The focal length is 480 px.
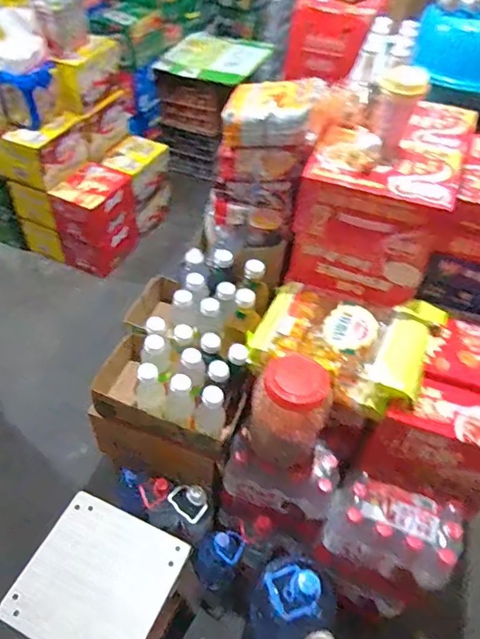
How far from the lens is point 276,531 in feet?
3.58

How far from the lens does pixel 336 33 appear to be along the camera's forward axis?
1.36m

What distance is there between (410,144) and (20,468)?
4.409 ft

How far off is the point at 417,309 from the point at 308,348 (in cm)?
24.8

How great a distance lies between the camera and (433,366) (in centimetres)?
100.8

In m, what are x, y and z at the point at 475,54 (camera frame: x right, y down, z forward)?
(0.573, -0.639, 1.297)

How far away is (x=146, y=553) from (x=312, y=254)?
0.72m

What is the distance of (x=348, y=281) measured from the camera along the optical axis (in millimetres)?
1101

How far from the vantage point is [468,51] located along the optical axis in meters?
1.30

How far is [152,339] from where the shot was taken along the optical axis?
101.0 cm

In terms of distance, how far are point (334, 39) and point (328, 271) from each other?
2.240ft

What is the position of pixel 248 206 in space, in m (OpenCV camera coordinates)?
(0.017, -0.253, 1.139)

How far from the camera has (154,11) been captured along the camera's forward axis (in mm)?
2167

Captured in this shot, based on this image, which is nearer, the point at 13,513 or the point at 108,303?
the point at 13,513

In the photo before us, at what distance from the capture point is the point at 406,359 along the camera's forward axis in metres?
0.99

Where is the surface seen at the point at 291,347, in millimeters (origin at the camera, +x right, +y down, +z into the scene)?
(110, 65, 1044)

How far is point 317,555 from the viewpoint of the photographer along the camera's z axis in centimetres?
111.2

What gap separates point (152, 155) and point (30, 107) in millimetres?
568

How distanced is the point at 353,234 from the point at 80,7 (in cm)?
140.0

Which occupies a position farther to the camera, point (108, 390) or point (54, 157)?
point (54, 157)

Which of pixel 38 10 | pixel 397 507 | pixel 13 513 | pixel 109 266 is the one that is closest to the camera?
pixel 397 507

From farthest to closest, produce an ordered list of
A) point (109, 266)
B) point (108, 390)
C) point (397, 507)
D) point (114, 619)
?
point (109, 266) → point (108, 390) → point (397, 507) → point (114, 619)

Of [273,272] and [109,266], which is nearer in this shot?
[273,272]
